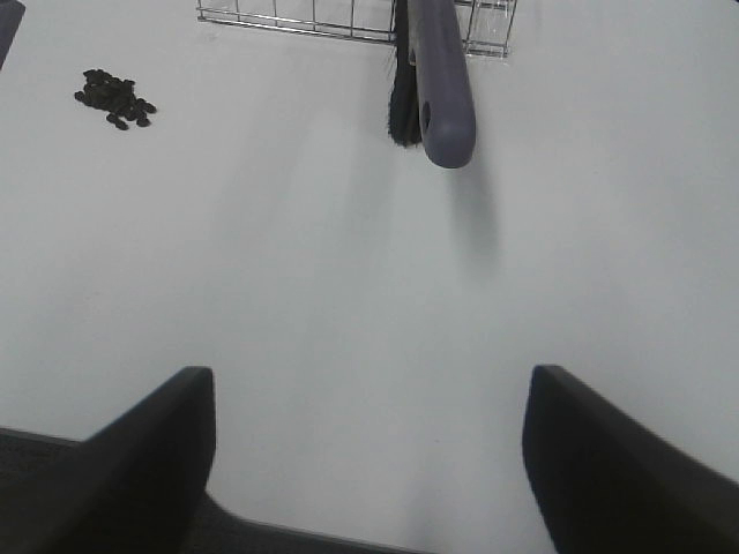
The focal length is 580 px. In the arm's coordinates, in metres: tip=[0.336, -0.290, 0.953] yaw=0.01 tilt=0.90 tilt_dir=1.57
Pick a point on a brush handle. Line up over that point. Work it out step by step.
Brush handle: at (437, 57)
Going straight down, the gripper lands at: (349, 527)
Gap right in the picture ≈ 0.043 m
Gap up in the picture ≈ 0.228 m
Picture right, in the arm's axes = (cos(yaw), sin(yaw)) = (cos(0.01), sin(0.01)) = (1.000, 0.010)
Picture up, in the arm's axes = (-sin(yaw), cos(yaw)) = (-0.010, 1.000)
Move = gap right × picture right + gap up × picture up = 0.043 × (1.000, 0.010) + 0.228 × (-0.010, 1.000) = (0.041, 0.228) m
Target = tip + move = (0.336, -0.290) + (0.041, 0.228) = (0.377, -0.062) m
Distance to move = √(0.041² + 0.228²) = 0.232 m
Lined up already (within 0.02 m)? 0.232 ≥ 0.02, so no
